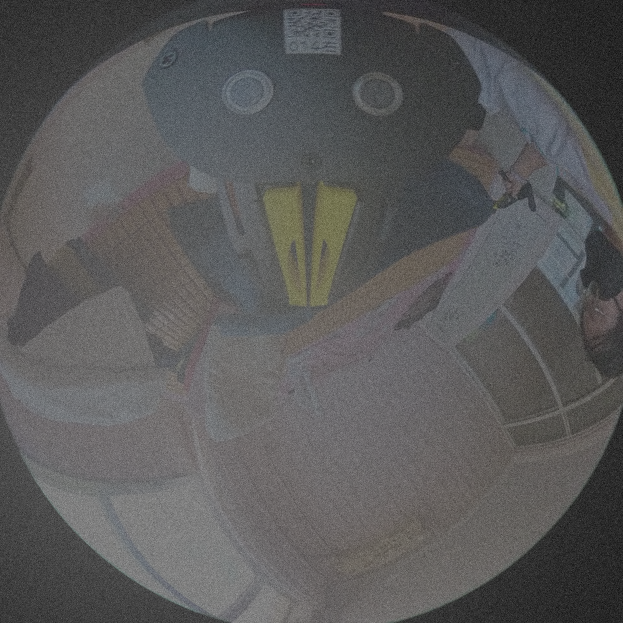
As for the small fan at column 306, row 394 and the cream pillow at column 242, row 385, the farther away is the small fan.
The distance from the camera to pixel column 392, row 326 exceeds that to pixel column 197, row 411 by 1233 millimeters.
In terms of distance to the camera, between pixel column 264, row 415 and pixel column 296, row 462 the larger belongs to pixel column 296, row 462.
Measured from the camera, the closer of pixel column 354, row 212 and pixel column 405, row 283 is pixel column 354, row 212.
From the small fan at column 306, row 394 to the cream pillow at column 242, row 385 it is 931 millimeters.
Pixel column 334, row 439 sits 1533 millimeters from the camera.
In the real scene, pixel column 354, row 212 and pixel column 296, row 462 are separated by 2097 millimeters, point to point.
